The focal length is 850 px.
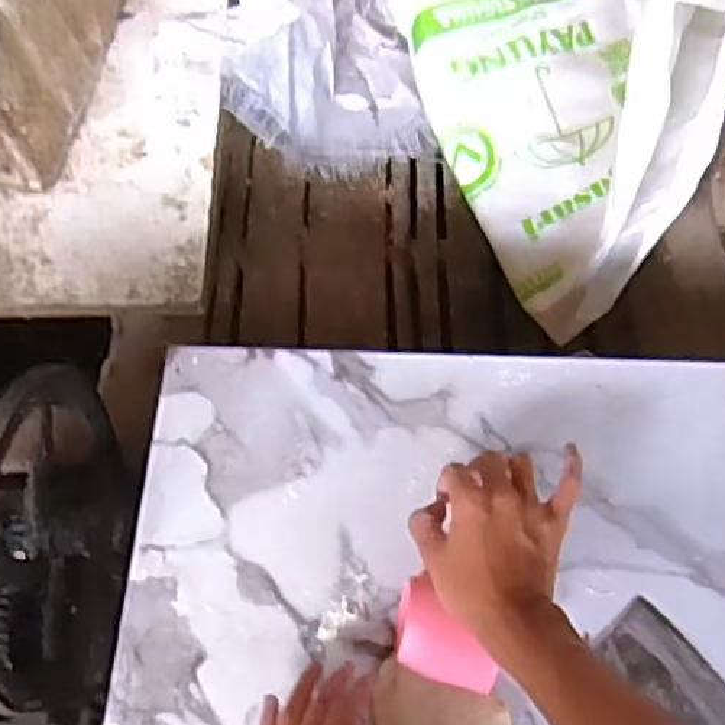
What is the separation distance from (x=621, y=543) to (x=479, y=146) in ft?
2.069

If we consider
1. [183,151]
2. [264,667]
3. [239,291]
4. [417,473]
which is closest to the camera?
[264,667]

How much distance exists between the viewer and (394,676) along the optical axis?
1.969ft

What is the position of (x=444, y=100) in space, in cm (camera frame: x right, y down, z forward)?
(11.3, -34.5, 114.7)

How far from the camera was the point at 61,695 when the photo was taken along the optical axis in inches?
31.91

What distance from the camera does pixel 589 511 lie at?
649mm

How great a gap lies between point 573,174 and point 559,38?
0.673ft

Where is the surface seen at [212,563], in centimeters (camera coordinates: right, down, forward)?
(-11.5, 15.7, 66.1)

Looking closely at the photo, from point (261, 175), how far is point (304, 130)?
92 millimetres

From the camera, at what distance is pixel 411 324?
1.193 meters

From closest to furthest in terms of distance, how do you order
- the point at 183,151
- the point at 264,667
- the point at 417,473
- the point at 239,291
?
1. the point at 264,667
2. the point at 417,473
3. the point at 183,151
4. the point at 239,291

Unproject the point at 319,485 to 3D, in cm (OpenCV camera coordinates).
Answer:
(-3.3, 10.0, 68.1)

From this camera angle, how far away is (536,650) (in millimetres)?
494

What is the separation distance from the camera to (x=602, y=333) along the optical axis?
1164 mm

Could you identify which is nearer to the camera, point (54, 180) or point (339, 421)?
point (339, 421)

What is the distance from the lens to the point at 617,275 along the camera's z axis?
100.6cm

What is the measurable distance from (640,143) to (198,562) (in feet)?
2.221

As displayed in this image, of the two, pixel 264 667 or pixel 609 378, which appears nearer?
pixel 264 667

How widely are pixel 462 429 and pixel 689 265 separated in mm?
477

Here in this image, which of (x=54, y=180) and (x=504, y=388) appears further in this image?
(x=54, y=180)

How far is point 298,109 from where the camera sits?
127.5cm

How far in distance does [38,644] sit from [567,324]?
2.222ft

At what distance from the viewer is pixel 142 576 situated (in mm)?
657
